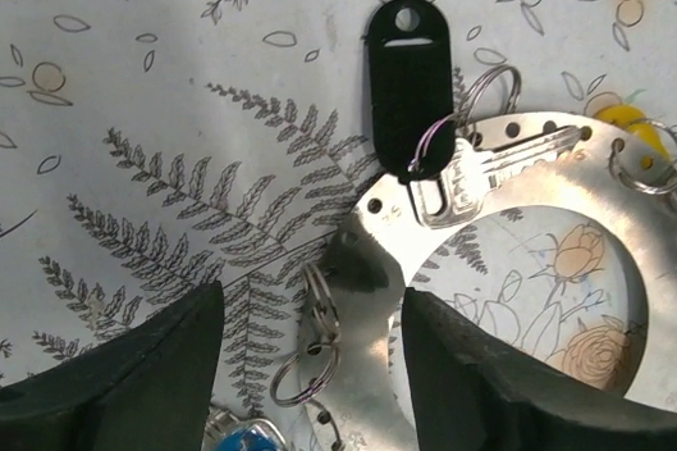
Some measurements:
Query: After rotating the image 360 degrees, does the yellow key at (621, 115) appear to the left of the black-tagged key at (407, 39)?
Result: no
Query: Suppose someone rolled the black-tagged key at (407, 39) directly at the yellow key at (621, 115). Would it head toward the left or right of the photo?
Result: right
